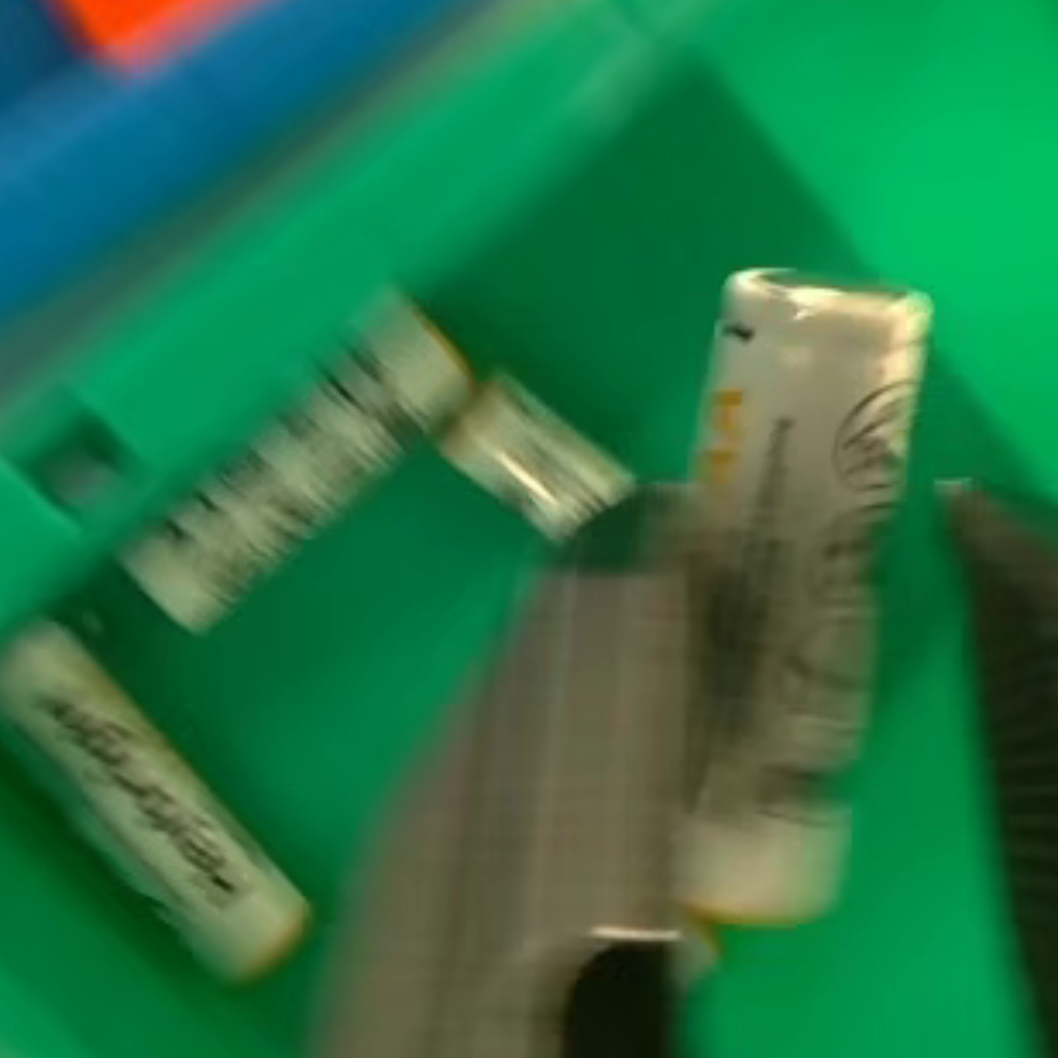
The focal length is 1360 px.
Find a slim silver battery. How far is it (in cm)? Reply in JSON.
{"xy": [798, 589], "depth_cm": 9.9}
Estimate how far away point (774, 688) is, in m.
0.100
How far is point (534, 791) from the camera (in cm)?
6.3
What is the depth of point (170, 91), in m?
0.108
